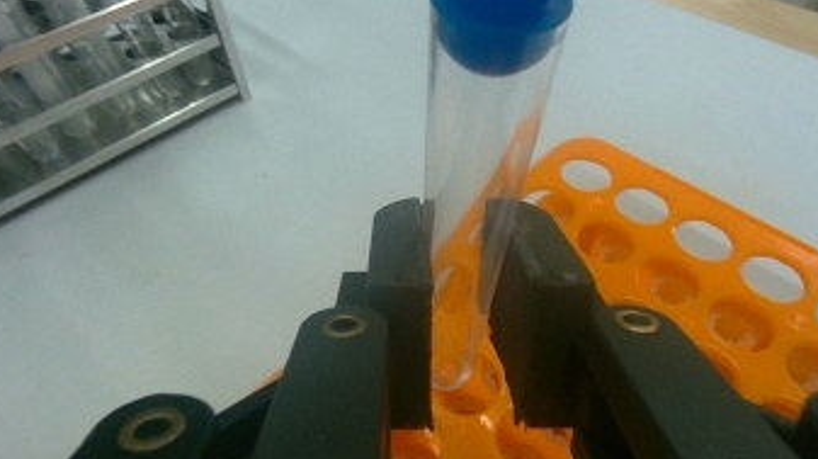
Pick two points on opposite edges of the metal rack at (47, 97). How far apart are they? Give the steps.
Physical size ≈ 6.4 cm
Edges: (21, 44), (84, 173)
Apparent size = √((84 − 21)² + (173 − 44)²) = 144 px
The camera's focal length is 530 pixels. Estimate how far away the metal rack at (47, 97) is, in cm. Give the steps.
Depth = focal length × physical size ÷ apparent size = 530 × 6.4 ÷ 144 = 23.6 cm
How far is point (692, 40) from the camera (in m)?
0.330
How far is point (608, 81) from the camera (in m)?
0.305
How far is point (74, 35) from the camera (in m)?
0.227
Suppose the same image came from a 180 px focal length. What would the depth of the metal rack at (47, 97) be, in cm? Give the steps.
Depth = focal length × physical size ÷ apparent size = 180 × 6.4 ÷ 144 = 8.0 cm
